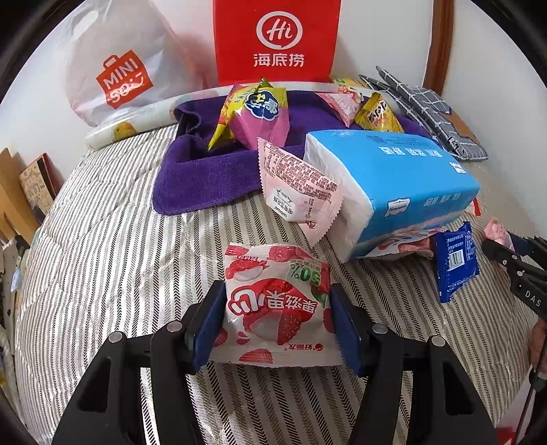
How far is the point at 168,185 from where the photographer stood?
0.145 metres

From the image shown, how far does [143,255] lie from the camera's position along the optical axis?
13.5 centimetres

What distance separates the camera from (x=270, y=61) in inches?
11.51

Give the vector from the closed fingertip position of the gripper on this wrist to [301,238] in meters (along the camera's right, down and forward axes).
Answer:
(0.017, -0.031, 0.019)

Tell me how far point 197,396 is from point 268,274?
0.079 meters

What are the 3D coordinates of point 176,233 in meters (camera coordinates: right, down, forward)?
(-0.078, 0.000, 0.150)

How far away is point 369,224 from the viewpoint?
102 mm

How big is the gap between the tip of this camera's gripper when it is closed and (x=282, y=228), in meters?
0.045

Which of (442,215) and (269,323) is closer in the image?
(269,323)

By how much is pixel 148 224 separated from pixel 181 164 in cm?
5.9

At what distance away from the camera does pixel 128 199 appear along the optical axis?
0.577 ft

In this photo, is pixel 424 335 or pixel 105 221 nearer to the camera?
pixel 424 335

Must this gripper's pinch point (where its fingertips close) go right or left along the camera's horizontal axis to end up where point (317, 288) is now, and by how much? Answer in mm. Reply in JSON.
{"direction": "right", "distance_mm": 20}

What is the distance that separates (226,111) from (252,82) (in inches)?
8.92

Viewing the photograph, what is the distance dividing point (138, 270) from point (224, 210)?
0.083 m

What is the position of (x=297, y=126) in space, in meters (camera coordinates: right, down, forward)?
(0.028, -0.146, 0.264)

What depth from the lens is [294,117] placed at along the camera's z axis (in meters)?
0.283

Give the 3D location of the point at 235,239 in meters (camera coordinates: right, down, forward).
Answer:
(-0.030, 0.005, 0.148)

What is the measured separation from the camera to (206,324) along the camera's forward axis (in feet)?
0.246

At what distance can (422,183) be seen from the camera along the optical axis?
107 mm

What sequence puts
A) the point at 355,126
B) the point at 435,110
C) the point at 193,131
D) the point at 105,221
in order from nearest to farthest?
the point at 105,221
the point at 193,131
the point at 355,126
the point at 435,110

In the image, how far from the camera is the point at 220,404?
78mm

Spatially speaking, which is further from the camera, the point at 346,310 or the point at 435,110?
the point at 435,110

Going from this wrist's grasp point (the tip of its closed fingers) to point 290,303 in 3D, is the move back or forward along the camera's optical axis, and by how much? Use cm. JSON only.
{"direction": "back", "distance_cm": 3.8}

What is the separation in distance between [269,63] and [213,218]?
332 mm

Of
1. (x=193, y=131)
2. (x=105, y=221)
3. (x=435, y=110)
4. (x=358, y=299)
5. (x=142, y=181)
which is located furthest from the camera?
(x=435, y=110)

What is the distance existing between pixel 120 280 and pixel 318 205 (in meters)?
0.149
